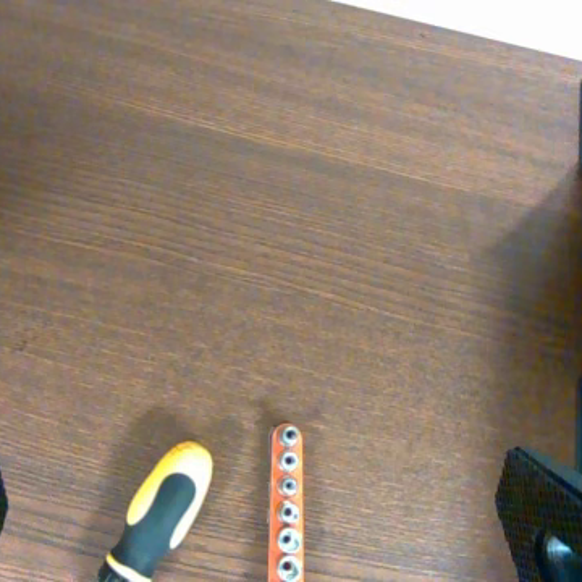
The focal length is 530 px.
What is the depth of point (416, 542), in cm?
27.7
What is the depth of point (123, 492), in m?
0.273
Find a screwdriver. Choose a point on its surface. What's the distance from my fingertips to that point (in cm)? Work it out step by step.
Where the fingertips would meet: at (251, 477), depth ≈ 9.5 cm
Screwdriver: at (165, 503), depth ≈ 24.7 cm
Ahead = object depth − fingertip depth = 24.7 − 9.5 = 15.2 cm
Right of the fingertips ≈ -4.2 cm
Down from the fingertips ≈ 6.6 cm
Straight-line distance = √(ahead² + right² + down²) = √(15.2² + (-4.2)² + 6.6²) = 17.1 cm
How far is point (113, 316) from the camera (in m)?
0.307
